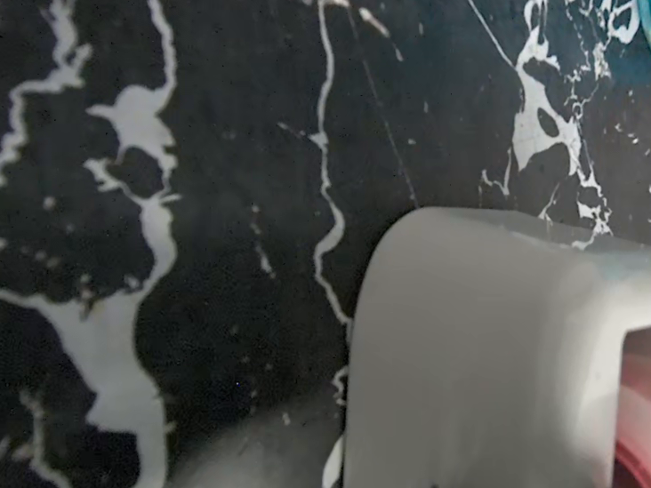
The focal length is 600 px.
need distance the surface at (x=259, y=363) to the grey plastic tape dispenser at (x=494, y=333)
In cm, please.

I'd say 4.2 cm.

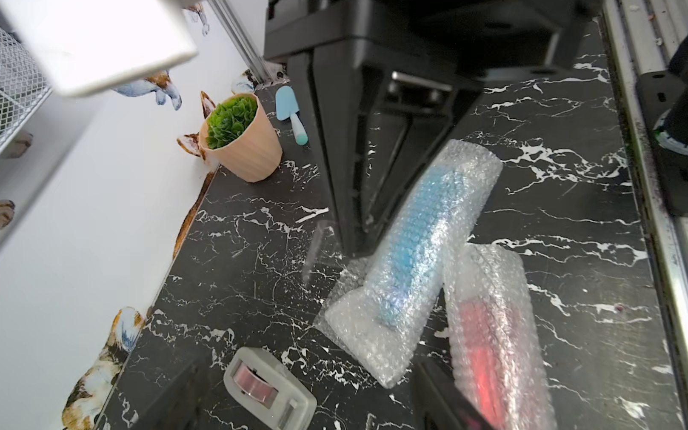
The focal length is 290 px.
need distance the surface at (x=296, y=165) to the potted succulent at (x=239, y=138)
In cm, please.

I'd say 13.5 cm.

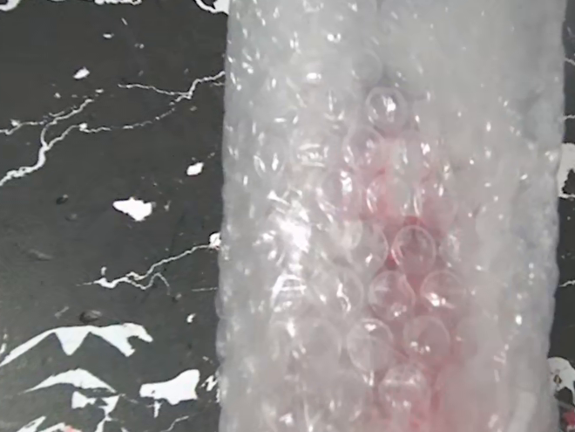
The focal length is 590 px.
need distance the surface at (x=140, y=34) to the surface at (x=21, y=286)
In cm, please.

I'd say 7.8 cm.

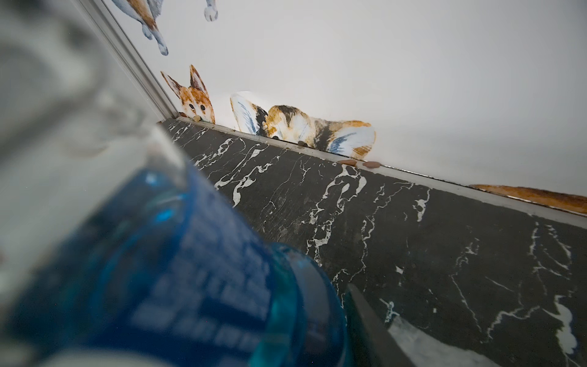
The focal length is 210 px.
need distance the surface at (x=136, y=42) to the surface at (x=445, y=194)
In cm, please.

I'd say 66.3 cm.

